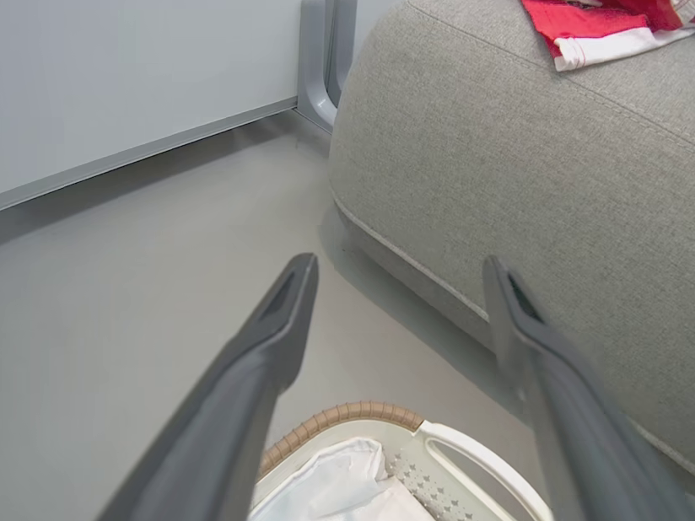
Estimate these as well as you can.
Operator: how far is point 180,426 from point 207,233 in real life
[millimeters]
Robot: 519
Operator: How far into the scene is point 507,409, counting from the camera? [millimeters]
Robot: 447
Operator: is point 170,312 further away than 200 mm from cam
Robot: yep
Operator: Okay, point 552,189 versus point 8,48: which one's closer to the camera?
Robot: point 552,189
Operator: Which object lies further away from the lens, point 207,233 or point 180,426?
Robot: point 207,233
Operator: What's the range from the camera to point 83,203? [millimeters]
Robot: 559
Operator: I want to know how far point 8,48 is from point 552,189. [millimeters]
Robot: 483
